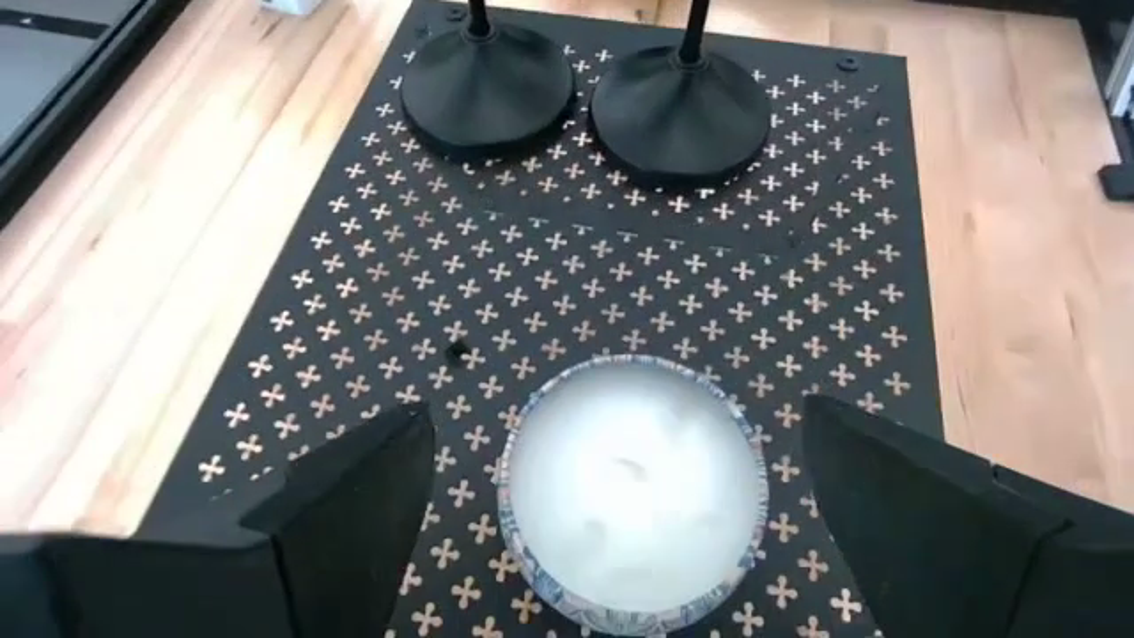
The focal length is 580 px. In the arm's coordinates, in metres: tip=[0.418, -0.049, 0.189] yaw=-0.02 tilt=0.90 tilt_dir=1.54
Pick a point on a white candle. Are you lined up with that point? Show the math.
White candle: pixel (628, 488)
Going straight down, the gripper lands at: (614, 473)
Error right in the picture ≈ 0.003 m
Error up in the picture ≈ -0.004 m
Picture right, in the arm's axes = (cos(yaw), sin(yaw)) = (cos(-0.02), sin(-0.02)) = (1.000, -0.020)
Picture up, in the arm's axes = (-sin(yaw), cos(yaw)) = (0.020, 1.000)
Move = error right × picture right + error up × picture up = 0.003 × (1.000, -0.020) + (-0.004) × (0.020, 1.000) = (0.003, -0.004) m
New position = tip + move = (0.418, -0.049) + (0.003, -0.004) = (0.421, -0.053) m
Distance to move = √(0.003² + (-0.004)²) = 0.005 m
Lined up (within 0.02 m)? 0.005 < 0.02, so yes
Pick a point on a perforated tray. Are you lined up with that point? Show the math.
Perforated tray: pixel (355, 266)
Going straight down, the gripper lands at: (614, 473)
Error right in the picture ≈ -0.083 m
Error up in the picture ≈ 0.077 m
Picture right, in the arm's axes = (cos(yaw), sin(yaw)) = (cos(-0.02), sin(-0.02)) = (1.000, -0.020)
Picture up, in the arm's axes = (-sin(yaw), cos(yaw)) = (0.020, 1.000)
Move = error right × picture right + error up × picture up = -0.083 × (1.000, -0.020) + 0.077 × (0.020, 1.000) = (-0.081, 0.079) m
New position = tip + move = (0.418, -0.049) + (-0.081, 0.079) = (0.337, 0.030) m
Distance to move = √((-0.081)² + 0.079²) = 0.113 m
Lined up (within 0.02 m)? 0.113 ≥ 0.02, so no
